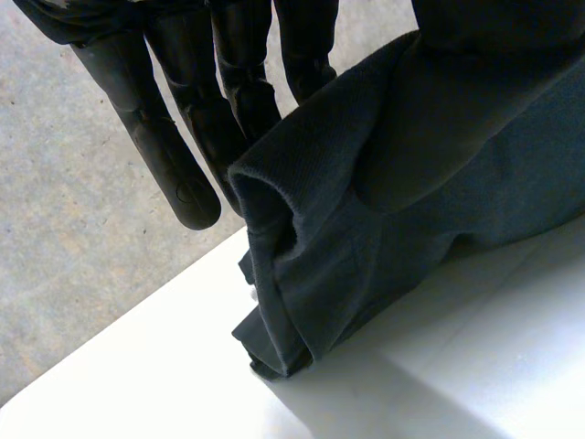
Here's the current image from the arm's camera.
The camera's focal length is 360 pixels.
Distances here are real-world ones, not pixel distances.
Distance of pixel x=279, y=74 relative to pixel x=54, y=133? Tell me briefly. roughly 41.2 cm
What's nearer the camera in this picture, pixel x=279, y=74 or pixel x=111, y=223? Tell me briefly. The nearer one is pixel x=111, y=223.
What's the z-distance of pixel x=84, y=207 from the camera? Tell me briefly. Pixel x=84, y=207 sits about 59.7 cm away.
Distance of pixel x=8, y=263 from the lens? Tell me briefly. The depth is 56.2 cm.
Quick sanity check: pixel x=37, y=220 more than 90 cm out from the camera? True or false? False.
